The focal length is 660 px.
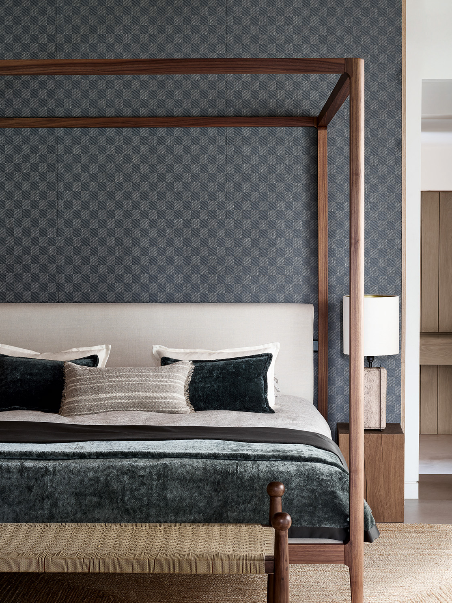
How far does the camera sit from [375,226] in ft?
13.7

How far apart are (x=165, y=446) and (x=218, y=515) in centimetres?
36

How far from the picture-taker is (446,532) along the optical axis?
3639mm

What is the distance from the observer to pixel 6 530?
237cm

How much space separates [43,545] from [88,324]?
2.03m

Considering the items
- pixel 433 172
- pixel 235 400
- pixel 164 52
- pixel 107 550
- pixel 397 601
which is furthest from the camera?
pixel 433 172

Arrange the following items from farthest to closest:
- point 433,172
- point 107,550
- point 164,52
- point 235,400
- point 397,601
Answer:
1. point 433,172
2. point 164,52
3. point 235,400
4. point 397,601
5. point 107,550

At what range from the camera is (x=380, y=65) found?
4116mm

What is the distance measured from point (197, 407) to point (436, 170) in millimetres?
3663

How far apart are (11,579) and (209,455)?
1232mm

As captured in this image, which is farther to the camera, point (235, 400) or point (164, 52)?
point (164, 52)

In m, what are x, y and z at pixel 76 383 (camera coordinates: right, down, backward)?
(-0.79, 0.44, -3.52)

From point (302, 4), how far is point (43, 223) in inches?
85.3

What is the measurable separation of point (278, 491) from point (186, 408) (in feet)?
4.65

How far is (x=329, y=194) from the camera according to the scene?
4.17 meters

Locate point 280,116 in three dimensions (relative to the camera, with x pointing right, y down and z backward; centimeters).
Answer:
(34, -117, -413)

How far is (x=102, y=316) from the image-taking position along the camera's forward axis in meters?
4.13

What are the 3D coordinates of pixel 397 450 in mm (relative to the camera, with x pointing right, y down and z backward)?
(982, 851, -3804)

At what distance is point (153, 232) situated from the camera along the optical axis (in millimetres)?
4217

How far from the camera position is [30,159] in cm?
419

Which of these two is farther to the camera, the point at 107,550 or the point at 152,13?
the point at 152,13

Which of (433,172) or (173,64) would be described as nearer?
(173,64)

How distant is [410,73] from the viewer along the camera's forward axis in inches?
163
